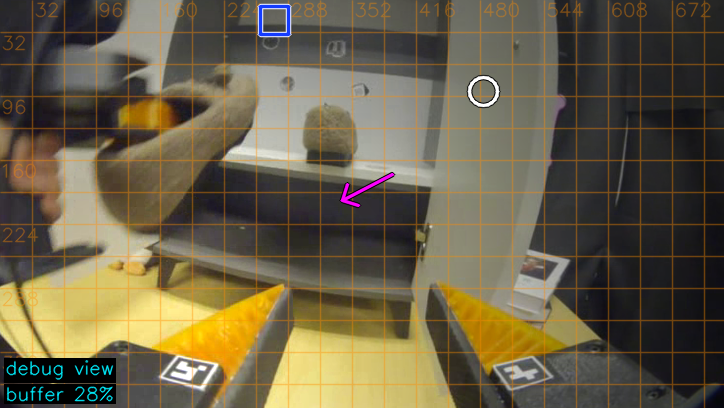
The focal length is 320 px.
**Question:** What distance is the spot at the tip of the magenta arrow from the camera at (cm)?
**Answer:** Roughly 71.6 centimeters.

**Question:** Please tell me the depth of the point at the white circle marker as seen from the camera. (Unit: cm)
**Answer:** It's about 25.6 centimeters away.

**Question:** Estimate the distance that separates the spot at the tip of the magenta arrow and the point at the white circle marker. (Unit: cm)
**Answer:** 49.7 centimeters or so.

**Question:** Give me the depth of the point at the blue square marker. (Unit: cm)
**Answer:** 62.1 centimeters from the camera.

